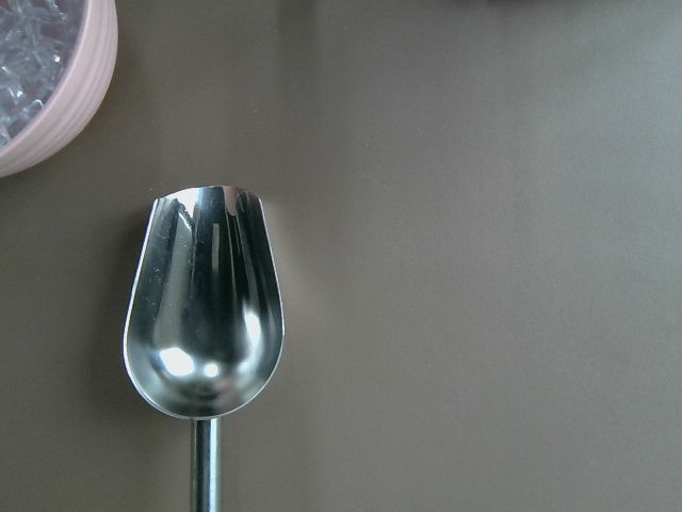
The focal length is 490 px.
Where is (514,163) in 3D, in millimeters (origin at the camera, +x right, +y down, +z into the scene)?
(117, -62, 336)

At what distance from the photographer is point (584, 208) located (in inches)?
13.16

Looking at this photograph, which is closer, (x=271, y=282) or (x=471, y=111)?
(x=271, y=282)

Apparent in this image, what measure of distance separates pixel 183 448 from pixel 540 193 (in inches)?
11.83

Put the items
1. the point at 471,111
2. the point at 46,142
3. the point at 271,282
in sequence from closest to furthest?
the point at 46,142
the point at 271,282
the point at 471,111

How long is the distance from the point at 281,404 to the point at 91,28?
25.1 centimetres

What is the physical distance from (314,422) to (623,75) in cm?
31.7

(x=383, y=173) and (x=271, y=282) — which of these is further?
(x=383, y=173)

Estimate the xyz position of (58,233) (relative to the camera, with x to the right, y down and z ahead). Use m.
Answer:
(-0.198, -0.015, 0.343)

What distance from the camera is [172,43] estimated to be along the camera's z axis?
342 mm

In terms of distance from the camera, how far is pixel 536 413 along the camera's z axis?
33.4 cm

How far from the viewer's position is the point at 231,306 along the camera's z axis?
0.320 meters

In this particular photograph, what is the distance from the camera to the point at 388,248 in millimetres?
337

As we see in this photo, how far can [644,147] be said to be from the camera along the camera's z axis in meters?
0.333

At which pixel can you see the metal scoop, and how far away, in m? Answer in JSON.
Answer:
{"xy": [201, 308], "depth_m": 0.318}

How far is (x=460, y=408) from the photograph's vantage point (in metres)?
0.335

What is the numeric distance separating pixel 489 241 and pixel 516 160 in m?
0.058

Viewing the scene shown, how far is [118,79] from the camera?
343 mm
